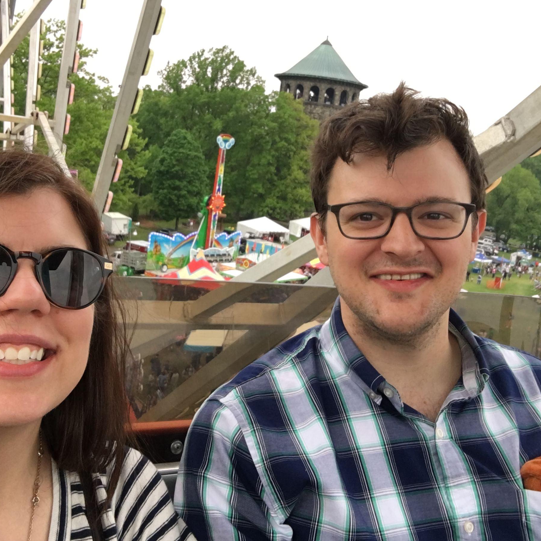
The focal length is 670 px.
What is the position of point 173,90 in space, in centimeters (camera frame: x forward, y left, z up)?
(3392, 491, 911)

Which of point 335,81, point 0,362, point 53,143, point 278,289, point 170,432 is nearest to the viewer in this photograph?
point 0,362

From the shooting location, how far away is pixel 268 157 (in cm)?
3214

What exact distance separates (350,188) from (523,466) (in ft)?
2.50

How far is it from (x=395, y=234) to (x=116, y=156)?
13.9 feet

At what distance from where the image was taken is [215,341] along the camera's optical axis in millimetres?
2242

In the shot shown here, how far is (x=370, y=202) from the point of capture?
1.59m

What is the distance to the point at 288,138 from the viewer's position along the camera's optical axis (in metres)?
33.1

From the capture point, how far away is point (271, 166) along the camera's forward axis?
1281 inches

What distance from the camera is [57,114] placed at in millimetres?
7839

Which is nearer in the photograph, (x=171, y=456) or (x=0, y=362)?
(x=0, y=362)

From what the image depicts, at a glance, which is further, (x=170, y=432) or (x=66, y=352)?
(x=170, y=432)

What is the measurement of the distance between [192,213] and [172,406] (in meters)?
31.7

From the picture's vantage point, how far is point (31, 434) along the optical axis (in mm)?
1218

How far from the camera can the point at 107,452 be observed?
4.40ft

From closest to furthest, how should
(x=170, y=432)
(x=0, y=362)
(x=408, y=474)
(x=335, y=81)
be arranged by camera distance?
(x=0, y=362) < (x=408, y=474) < (x=170, y=432) < (x=335, y=81)

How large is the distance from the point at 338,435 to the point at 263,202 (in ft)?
103

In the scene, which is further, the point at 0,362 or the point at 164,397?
the point at 164,397

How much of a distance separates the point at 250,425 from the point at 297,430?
0.35 feet

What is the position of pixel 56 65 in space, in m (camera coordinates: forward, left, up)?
(20.17, 6.46, 6.20)

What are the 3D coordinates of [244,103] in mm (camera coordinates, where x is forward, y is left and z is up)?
(33352, 1282, 8298)

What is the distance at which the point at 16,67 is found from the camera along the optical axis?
62.6ft

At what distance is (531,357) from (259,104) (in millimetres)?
33352
